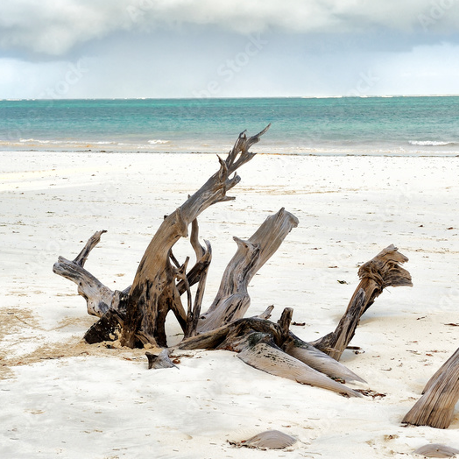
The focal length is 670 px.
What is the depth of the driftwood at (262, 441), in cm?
316.4
